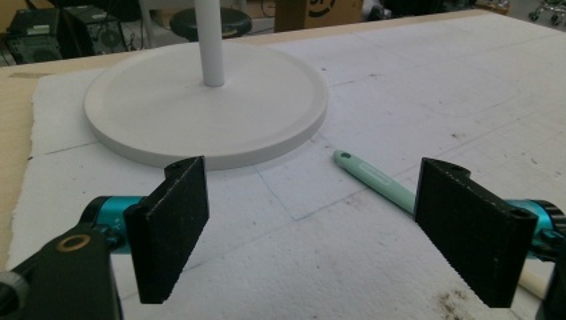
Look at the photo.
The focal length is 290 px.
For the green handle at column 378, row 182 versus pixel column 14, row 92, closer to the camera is the green handle at column 378, row 182.
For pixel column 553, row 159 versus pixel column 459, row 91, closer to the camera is pixel column 553, row 159.
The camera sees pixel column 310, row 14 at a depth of 1.65 m.
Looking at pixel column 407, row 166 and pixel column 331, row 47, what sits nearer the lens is pixel column 407, row 166.
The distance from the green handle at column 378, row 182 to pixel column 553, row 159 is 0.16 m.
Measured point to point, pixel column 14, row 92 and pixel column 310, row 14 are 1.63 m apart.
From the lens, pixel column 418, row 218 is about 0.10 m away.
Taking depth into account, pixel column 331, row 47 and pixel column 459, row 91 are 0.17 m apart.
